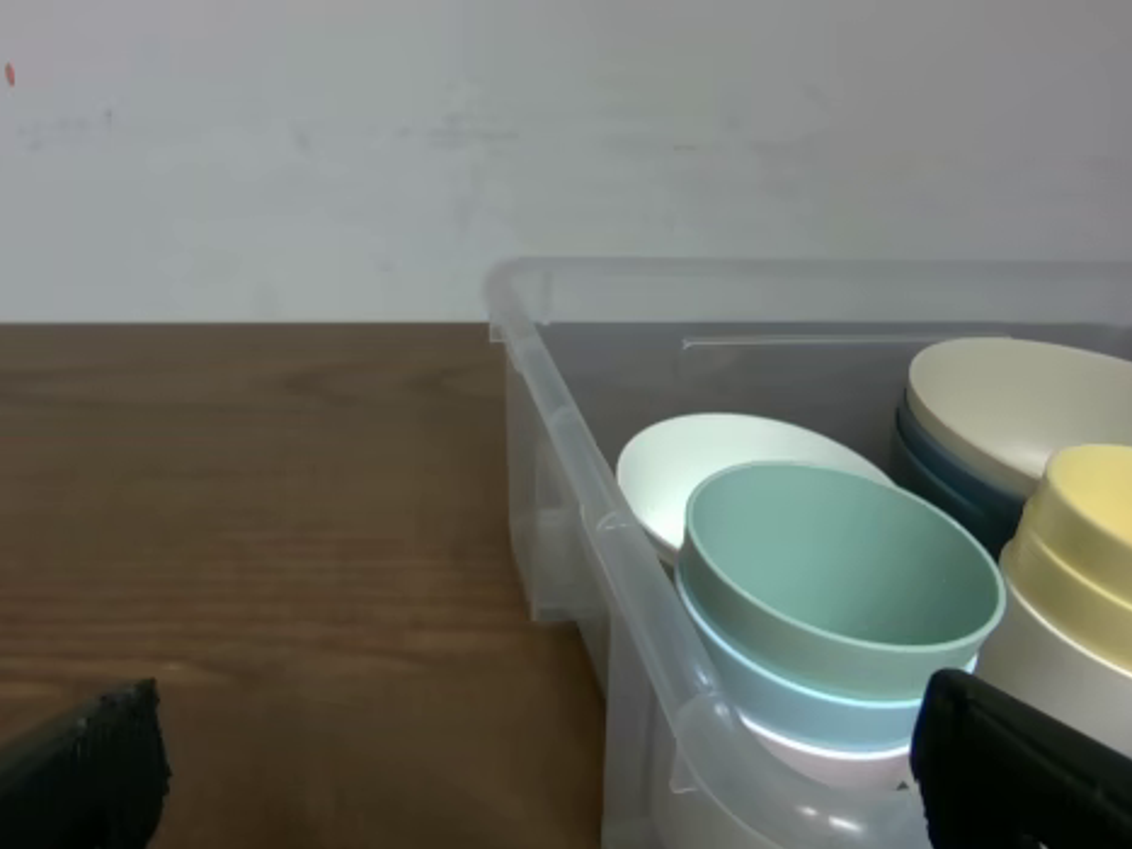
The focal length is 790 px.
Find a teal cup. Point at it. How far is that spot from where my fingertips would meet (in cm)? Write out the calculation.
Where the fingertips would meet: at (516, 717), depth: about 9.5 cm
Teal cup: at (839, 578), depth: about 22.9 cm
Ahead = object depth - fingertip depth = 22.9 - 9.5 = 13.4 cm
Right of the fingertips: about 9.3 cm
Down from the fingertips: about 0.7 cm
Straight-line distance = sqrt(ahead^2 + right^2 + down^2) = sqrt(13.4^2 + 9.3^2 + 0.7^2) = 16.3 cm
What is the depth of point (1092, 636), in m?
0.22
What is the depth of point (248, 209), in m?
0.56
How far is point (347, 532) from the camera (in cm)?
39.2
